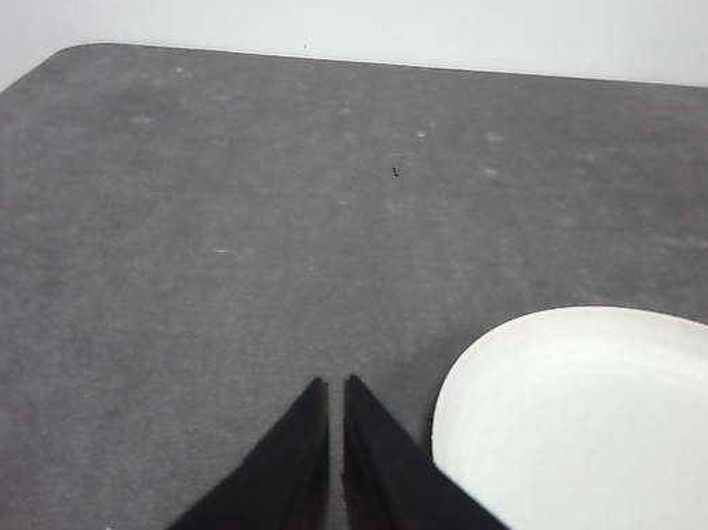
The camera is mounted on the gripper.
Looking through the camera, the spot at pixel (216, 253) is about 36.8 centimeters away.
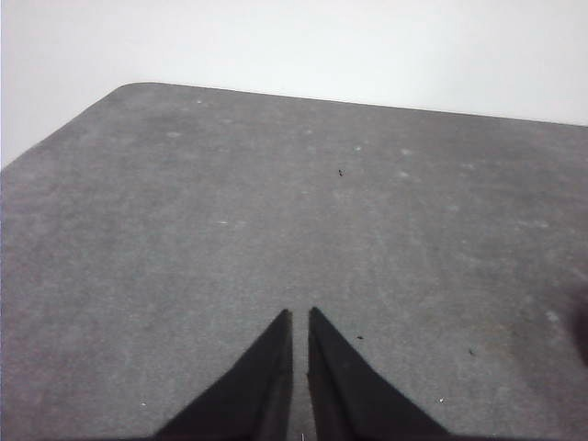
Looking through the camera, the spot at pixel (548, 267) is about 36.5 centimeters away.
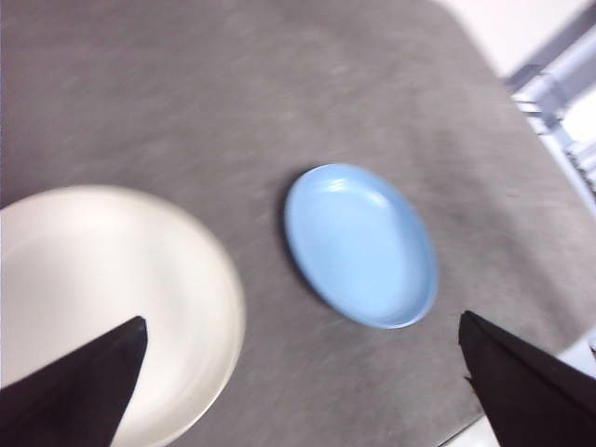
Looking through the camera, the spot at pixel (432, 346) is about 48.5 centimeters away.
